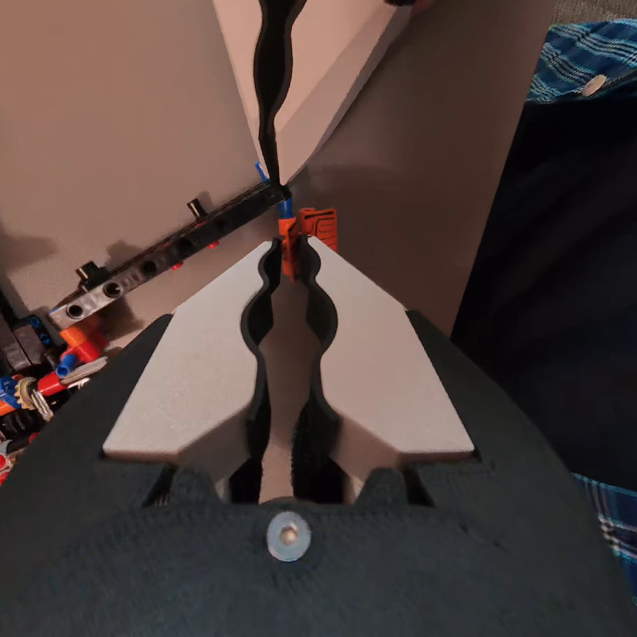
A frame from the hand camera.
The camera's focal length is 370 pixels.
Relative to point (240, 450), point (117, 128) is further back by 6.2 cm.
From where the picture was taken, point (84, 418) is about 6.8 cm away.
In this image, the depth of point (451, 122) is roughly 15.7 cm.
